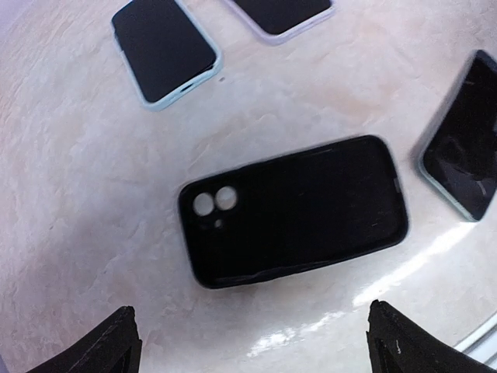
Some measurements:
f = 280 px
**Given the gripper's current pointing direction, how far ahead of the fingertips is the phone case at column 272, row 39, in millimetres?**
161

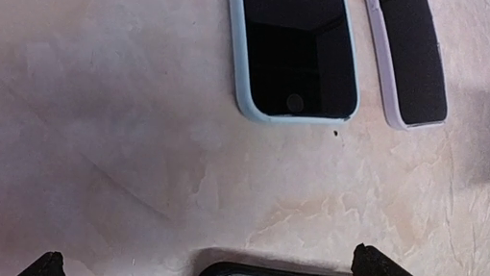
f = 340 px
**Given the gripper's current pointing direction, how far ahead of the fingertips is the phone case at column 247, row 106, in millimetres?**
77

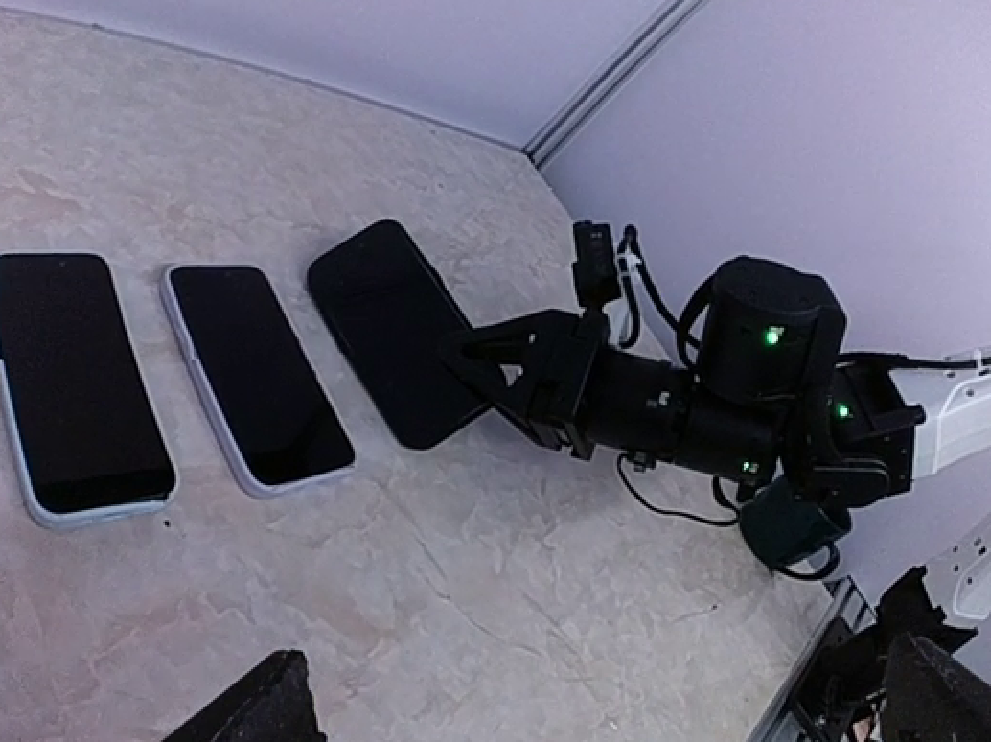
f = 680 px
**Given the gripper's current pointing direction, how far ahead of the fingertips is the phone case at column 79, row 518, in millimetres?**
105

